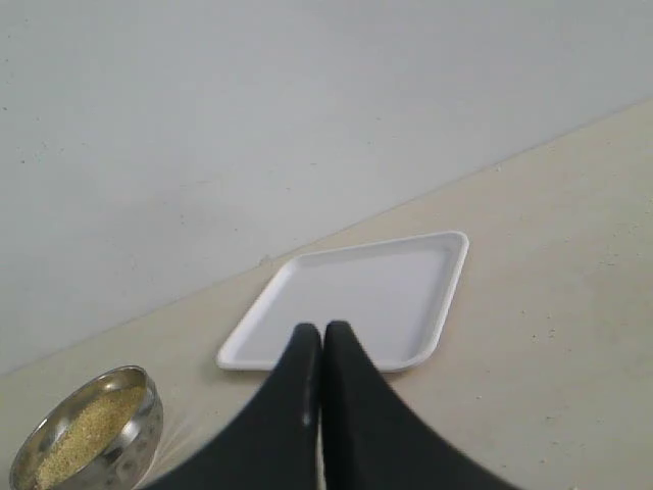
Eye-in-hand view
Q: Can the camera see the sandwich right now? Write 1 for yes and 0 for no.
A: 0
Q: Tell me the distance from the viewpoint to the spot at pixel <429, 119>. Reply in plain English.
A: The distance from the camera to the spot at pixel <429, 119> comes out to 0.641 m.
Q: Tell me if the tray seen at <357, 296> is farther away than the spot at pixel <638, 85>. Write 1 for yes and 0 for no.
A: 0
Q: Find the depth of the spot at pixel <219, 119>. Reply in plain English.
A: The distance from the camera to the spot at pixel <219, 119> is 0.637 m.
